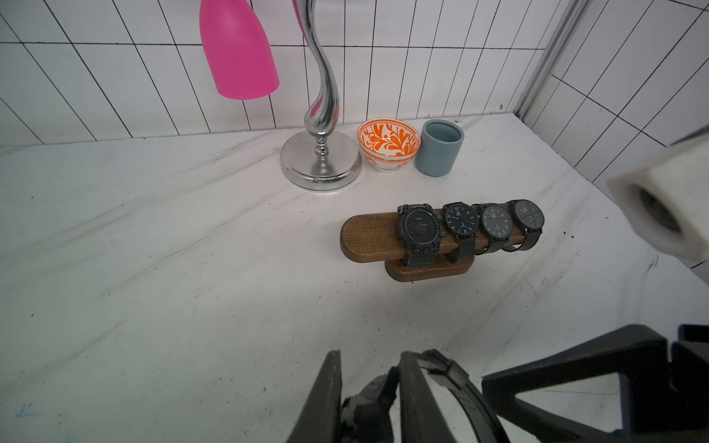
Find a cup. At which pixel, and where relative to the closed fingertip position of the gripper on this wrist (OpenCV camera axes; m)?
(440,148), offset (0.125, -0.168, 0.328)

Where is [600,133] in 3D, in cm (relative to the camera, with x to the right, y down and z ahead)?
(51.8, -18.6, 55.1)

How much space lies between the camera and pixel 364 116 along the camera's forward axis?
597 millimetres

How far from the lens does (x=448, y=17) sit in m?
0.496

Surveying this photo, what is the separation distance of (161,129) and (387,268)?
51.3 centimetres

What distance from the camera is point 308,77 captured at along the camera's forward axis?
0.503 metres

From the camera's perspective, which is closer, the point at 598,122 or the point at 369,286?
the point at 369,286

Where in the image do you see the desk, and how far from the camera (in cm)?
[154,268], 30.4 cm

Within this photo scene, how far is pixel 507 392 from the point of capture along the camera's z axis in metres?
0.124

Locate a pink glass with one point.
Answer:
[237,50]

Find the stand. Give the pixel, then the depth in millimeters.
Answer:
(368, 237), 266 millimeters

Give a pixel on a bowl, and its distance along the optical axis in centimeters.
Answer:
(386,144), 48.2 centimeters

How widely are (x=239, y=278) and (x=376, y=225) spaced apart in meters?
0.184

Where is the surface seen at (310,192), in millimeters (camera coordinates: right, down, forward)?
(-92, -46, 408)

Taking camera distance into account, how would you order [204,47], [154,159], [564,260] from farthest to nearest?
[154,159]
[564,260]
[204,47]

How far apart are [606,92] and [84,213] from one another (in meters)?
0.953

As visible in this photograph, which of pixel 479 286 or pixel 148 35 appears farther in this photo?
pixel 148 35

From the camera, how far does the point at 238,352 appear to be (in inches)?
10.30

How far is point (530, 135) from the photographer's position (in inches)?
23.60

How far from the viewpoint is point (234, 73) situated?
305 millimetres

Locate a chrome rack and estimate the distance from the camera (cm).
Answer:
(320, 165), 41.9 cm

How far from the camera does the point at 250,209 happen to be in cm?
37.3

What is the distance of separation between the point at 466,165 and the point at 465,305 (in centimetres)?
28.3
